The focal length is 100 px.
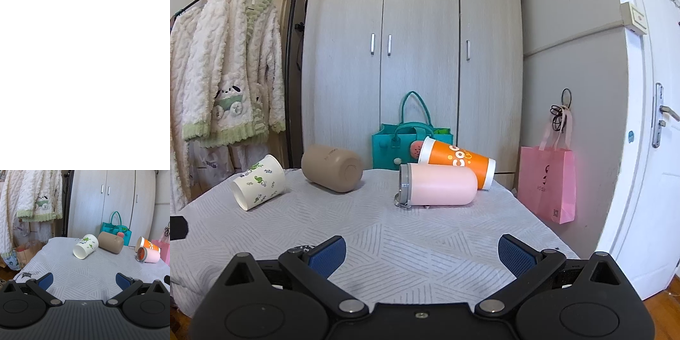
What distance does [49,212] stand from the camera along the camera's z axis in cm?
63.5

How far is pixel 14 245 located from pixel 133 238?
158.2 centimetres

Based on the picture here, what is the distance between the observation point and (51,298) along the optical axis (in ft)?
0.22

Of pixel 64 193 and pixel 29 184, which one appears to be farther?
pixel 64 193

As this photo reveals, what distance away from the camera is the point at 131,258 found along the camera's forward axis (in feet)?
1.25

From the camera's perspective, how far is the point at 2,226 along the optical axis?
52.9 centimetres

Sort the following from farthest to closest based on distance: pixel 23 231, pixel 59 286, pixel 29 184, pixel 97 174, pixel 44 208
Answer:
1. pixel 23 231
2. pixel 97 174
3. pixel 44 208
4. pixel 29 184
5. pixel 59 286

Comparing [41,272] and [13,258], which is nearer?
[41,272]

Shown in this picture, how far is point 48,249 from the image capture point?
1.162ft

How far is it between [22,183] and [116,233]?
0.85 meters

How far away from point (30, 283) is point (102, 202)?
99.4cm

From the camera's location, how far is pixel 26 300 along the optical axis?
5.6 centimetres

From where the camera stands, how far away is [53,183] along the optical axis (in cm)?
65.4

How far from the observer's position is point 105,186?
0.79m

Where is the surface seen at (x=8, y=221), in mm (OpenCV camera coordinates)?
(-625, -264, 582)

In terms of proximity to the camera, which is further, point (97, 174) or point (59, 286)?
point (97, 174)

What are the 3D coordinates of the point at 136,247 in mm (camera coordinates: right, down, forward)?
(279, -40, 479)

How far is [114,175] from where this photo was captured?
2.391 feet

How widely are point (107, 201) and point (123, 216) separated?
244mm

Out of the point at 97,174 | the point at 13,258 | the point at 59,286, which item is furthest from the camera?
the point at 13,258

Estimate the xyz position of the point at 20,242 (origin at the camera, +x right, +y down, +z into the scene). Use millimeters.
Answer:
(-897, -162, 1143)

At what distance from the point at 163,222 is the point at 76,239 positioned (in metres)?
1.04

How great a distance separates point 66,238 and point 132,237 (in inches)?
35.10
